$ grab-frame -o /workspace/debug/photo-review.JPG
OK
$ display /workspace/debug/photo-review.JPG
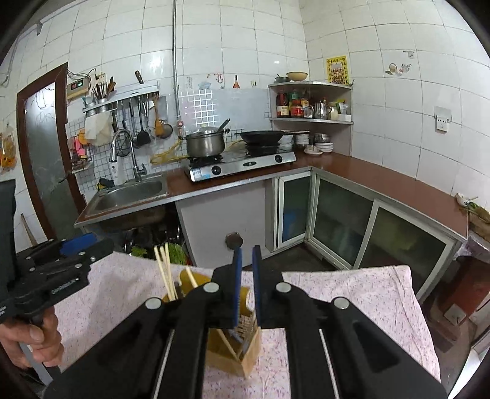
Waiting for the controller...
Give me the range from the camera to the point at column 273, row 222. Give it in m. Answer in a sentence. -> From the look of it, the point at column 273, row 222 is 1.305 m from the camera.
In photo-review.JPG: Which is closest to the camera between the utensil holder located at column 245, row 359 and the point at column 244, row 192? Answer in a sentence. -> Of the two, the utensil holder located at column 245, row 359 and the point at column 244, row 192, the one nearest the camera is the utensil holder located at column 245, row 359.
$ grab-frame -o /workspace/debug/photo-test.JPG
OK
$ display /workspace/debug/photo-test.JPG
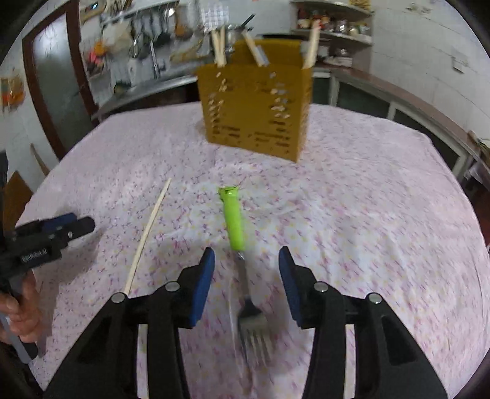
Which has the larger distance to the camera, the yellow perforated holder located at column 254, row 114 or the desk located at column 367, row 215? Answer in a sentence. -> Between the yellow perforated holder located at column 254, row 114 and the desk located at column 367, row 215, the object deeper in the scene is the yellow perforated holder.
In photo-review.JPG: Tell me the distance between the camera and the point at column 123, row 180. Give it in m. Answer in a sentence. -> The point at column 123, row 180 appears at a camera distance of 1.208 m.
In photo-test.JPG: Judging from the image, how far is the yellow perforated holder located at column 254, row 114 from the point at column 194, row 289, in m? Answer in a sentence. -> The vector from the yellow perforated holder located at column 254, row 114 to the point at column 194, row 289 has a length of 0.221 m.
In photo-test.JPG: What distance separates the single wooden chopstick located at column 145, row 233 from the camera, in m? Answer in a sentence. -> Looking through the camera, the single wooden chopstick located at column 145, row 233 is about 0.182 m away.
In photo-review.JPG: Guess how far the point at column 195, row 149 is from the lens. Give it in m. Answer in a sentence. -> The scene depth at the point at column 195, row 149 is 1.076 m.
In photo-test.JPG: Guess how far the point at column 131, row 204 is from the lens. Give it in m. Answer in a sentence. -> From the look of it, the point at column 131, row 204 is 0.213 m from the camera.
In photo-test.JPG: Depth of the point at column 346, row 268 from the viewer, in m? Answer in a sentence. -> Relative to the camera, the point at column 346, row 268 sits at a depth of 0.147 m.
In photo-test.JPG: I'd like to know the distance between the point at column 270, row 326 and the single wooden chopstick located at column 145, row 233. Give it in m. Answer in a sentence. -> The estimated distance from the single wooden chopstick located at column 145, row 233 to the point at column 270, row 326 is 0.155 m.
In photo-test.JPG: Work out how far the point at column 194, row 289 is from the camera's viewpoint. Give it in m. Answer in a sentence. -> The point at column 194, row 289 has a depth from the camera of 0.078 m.
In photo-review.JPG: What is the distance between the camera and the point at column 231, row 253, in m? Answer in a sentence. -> The depth of the point at column 231, row 253 is 1.313 m.
